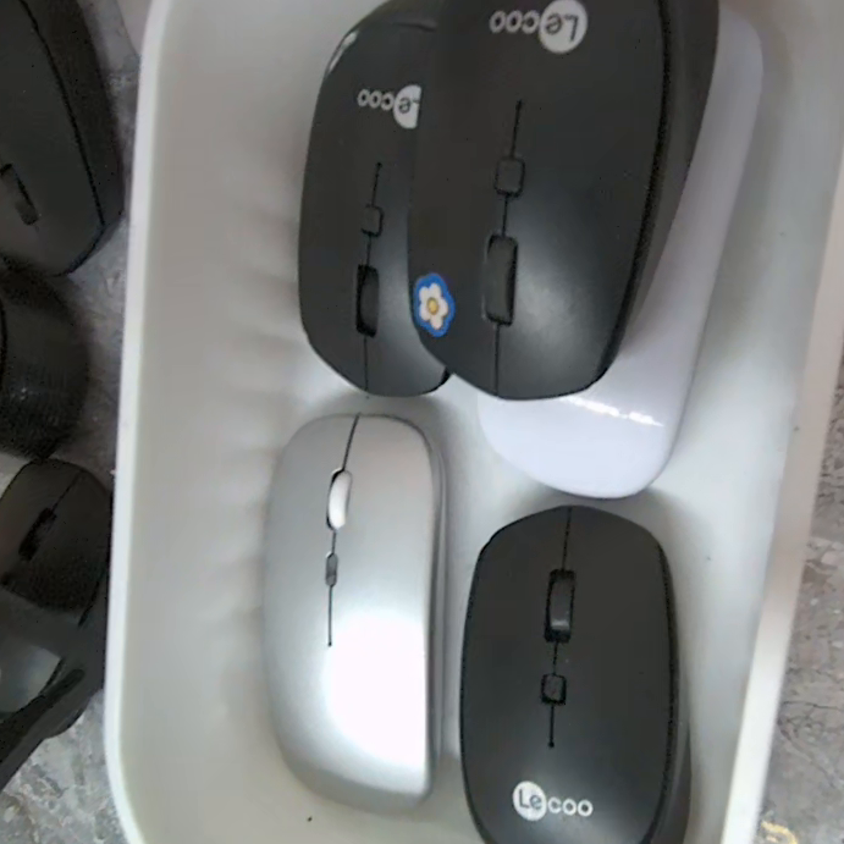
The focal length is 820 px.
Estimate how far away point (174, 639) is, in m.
0.225
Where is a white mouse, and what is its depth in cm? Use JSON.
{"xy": [652, 428], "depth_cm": 20.0}
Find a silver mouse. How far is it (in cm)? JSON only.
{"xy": [352, 605], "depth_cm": 22.6}
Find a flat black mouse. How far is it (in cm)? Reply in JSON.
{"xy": [571, 711], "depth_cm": 20.0}
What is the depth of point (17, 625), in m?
0.218
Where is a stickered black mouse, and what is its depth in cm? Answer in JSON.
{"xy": [564, 152], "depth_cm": 16.4}
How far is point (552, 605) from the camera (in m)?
0.208
